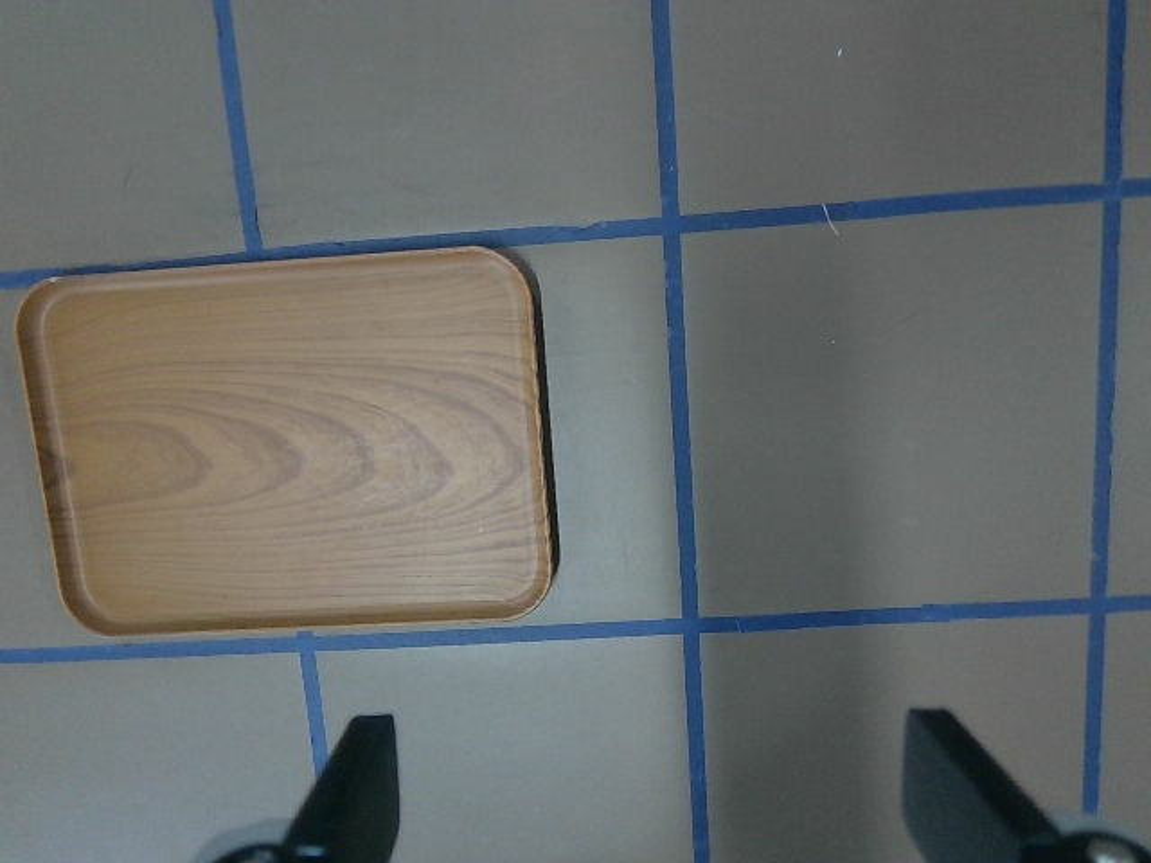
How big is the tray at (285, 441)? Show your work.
True size ≈ 30.8 cm
Edges: (40, 464), (542, 429)
Apparent size = √((542 - 40)² + (464 - 429)²) = 503 px
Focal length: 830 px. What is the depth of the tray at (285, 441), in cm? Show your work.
Depth = focal length · true size / apparent size = 830 · 30.8 / 503 = 50.8 cm
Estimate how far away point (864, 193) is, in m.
0.46
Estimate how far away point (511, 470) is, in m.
0.49
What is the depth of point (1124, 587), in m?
0.49
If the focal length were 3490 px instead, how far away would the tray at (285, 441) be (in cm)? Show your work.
Depth = focal length · true size / apparent size = 3490 · 30.8 / 503 = 213.7 cm
